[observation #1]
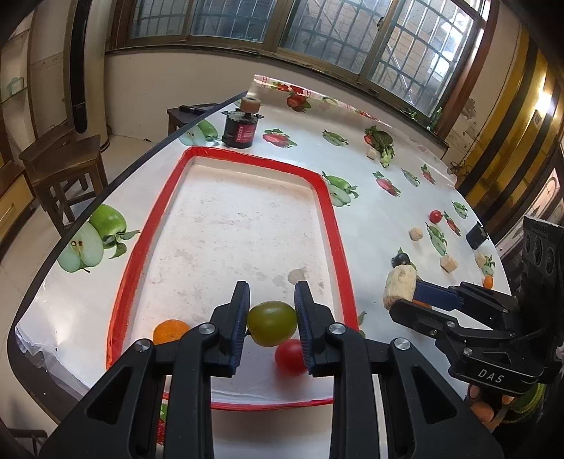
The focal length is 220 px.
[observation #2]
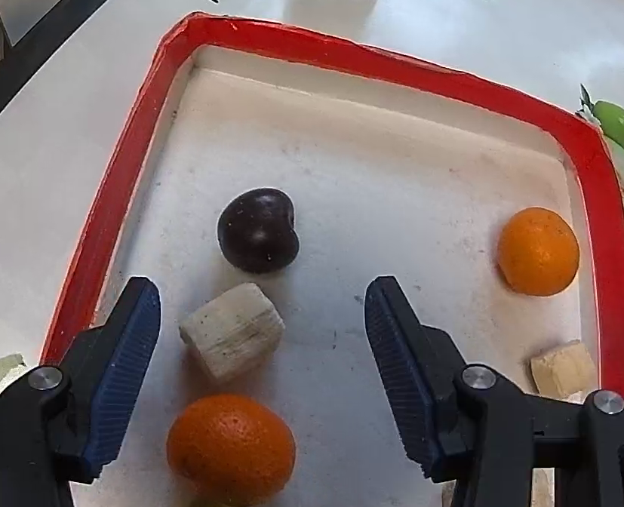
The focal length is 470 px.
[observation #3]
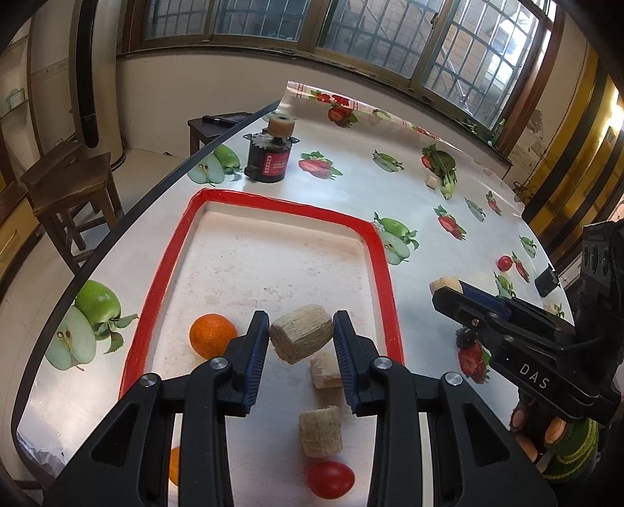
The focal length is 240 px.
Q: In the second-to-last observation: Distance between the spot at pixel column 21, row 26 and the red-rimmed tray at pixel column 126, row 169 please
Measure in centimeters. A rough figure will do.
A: Around 134 centimetres, point to point.
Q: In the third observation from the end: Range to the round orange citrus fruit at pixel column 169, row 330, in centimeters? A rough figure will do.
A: The camera is 13 centimetres from the round orange citrus fruit at pixel column 169, row 330.
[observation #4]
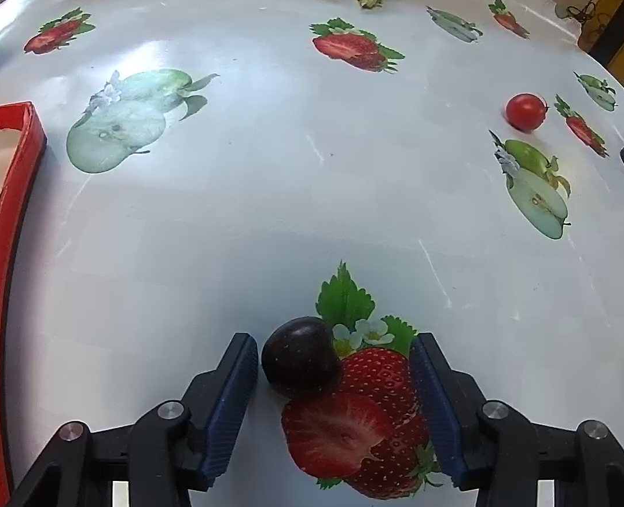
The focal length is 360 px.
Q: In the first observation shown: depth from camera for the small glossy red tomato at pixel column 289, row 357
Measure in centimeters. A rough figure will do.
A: Maybe 15 centimetres.
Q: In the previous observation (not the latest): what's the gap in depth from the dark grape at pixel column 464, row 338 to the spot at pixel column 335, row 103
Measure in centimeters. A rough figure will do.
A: By about 22 centimetres.
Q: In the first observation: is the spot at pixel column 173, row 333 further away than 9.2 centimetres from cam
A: yep
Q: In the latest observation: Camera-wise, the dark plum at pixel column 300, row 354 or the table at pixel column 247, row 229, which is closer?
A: I'd say the dark plum.
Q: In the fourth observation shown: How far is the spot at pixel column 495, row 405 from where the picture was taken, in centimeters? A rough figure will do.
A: 7 centimetres.
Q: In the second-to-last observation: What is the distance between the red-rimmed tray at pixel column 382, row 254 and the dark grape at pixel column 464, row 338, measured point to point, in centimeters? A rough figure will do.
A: Around 14 centimetres, point to point.
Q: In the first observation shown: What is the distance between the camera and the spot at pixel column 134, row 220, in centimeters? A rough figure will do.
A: 21 centimetres, roughly.
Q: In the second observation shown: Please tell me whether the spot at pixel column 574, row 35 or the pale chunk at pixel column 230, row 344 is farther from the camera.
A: Farther: the spot at pixel column 574, row 35
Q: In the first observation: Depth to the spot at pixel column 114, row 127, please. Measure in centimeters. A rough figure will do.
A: That's 148 centimetres.
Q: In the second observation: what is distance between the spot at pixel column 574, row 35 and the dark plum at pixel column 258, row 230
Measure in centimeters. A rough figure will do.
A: They're about 28 centimetres apart.
